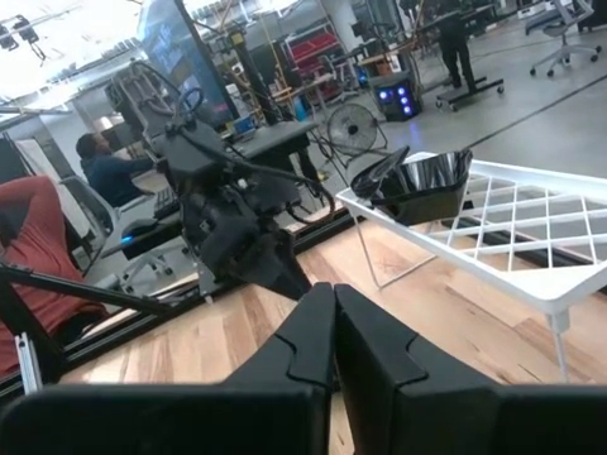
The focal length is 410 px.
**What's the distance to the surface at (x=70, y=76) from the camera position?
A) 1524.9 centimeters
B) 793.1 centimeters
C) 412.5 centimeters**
C

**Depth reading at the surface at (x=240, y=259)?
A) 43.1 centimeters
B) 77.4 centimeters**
A

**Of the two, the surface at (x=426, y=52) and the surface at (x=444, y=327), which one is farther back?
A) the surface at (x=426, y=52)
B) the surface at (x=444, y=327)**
A

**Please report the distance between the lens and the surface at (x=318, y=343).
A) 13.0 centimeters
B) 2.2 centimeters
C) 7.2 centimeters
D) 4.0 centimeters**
C

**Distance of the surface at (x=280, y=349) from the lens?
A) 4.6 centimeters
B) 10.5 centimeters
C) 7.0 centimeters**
C

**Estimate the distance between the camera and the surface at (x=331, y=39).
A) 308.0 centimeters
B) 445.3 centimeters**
B

